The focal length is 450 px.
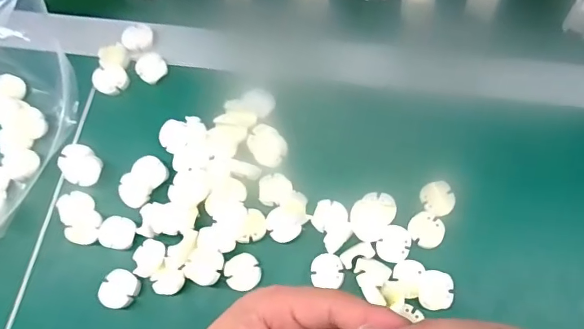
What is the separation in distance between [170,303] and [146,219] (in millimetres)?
68

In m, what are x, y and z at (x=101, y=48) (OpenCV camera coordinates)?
(-0.171, -0.107, 0.444)

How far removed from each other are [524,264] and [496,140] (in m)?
0.140

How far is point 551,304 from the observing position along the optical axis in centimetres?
30.7

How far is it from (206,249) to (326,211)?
0.311 feet

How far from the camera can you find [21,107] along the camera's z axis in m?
0.437

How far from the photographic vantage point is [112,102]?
429 mm

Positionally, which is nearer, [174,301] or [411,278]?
[411,278]

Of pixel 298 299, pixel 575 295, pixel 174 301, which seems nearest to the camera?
pixel 298 299

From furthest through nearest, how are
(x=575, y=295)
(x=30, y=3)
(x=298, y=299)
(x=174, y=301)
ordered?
(x=30, y=3) > (x=174, y=301) > (x=575, y=295) > (x=298, y=299)

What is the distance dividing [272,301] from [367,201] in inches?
5.22

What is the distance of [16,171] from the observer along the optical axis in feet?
1.385

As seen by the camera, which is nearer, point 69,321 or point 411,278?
point 411,278

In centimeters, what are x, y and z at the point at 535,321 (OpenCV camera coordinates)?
(17.9, 11.6, 30.7)

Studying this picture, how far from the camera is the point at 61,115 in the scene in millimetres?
431

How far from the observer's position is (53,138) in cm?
42.8

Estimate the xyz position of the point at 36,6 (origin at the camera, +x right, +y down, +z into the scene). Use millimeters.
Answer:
(-209, -132, 413)

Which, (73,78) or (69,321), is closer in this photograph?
(69,321)

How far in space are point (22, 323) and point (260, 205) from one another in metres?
0.204

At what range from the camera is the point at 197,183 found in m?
0.369

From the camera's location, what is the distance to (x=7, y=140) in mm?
429

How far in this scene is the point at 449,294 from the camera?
1.027 ft
